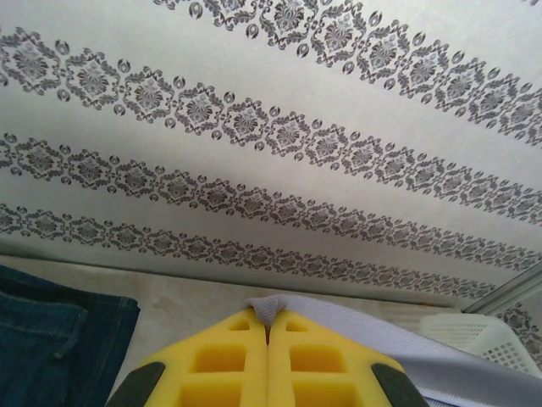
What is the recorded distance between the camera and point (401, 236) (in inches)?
24.78

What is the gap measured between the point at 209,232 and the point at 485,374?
47.4cm

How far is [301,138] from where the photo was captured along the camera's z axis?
1.478 feet

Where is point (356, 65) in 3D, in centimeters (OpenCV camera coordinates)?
(10.6, -16.3, 38.5)

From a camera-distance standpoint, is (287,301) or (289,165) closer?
(287,301)

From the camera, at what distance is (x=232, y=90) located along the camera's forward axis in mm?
391

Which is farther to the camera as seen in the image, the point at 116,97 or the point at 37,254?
the point at 37,254

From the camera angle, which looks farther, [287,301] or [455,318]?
[455,318]

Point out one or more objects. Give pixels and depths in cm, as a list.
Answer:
- cloth [269, 309]: 8.7 cm

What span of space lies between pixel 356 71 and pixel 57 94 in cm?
34.4

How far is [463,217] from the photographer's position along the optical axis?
1.994 feet

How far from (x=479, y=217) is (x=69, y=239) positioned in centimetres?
72.5

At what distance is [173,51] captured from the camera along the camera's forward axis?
1.155 feet

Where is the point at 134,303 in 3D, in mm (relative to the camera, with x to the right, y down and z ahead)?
(-185, 138, 469)

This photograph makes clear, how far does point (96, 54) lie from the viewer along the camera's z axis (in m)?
0.346

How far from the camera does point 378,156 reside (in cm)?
48.5

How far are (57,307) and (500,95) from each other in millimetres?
632

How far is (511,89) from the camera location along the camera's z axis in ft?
1.396
